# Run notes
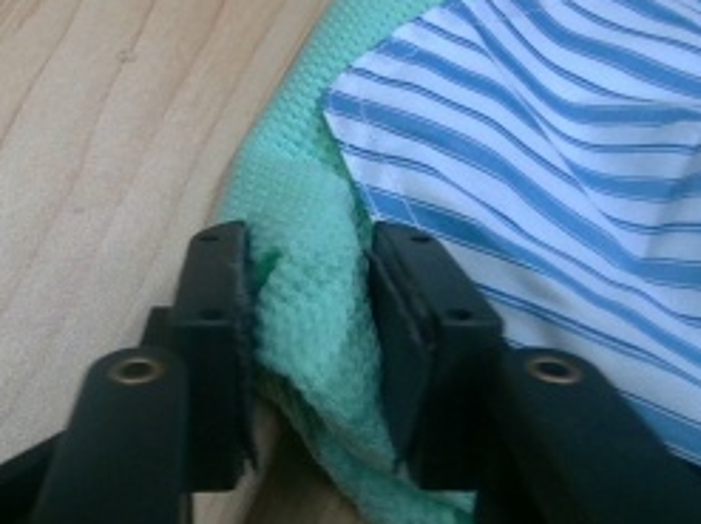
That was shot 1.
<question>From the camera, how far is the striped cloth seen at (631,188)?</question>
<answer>12.7 cm</answer>
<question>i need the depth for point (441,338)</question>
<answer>7.3 cm</answer>
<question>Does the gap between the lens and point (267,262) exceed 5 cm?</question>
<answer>yes</answer>
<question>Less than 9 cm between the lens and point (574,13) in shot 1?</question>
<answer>no</answer>
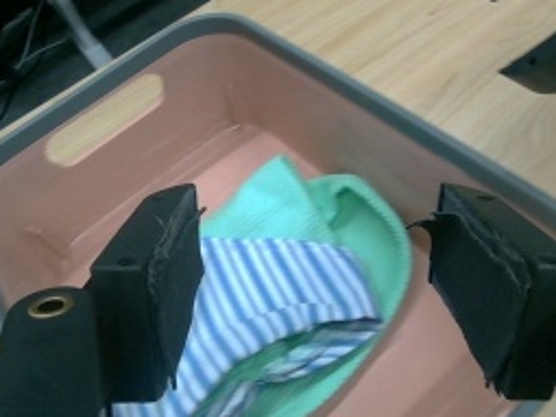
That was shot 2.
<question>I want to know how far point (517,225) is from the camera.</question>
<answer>8.8 cm</answer>
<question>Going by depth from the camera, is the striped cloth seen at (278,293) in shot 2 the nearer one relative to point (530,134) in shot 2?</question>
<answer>yes</answer>
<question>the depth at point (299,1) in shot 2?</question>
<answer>44.2 cm</answer>
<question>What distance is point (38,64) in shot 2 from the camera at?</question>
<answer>171.8 cm</answer>
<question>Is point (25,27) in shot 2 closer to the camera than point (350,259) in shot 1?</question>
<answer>no</answer>
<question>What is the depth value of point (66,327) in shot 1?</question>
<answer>10.2 cm</answer>
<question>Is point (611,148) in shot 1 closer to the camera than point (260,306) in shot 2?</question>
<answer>yes</answer>
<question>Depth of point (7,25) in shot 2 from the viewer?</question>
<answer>183.2 cm</answer>
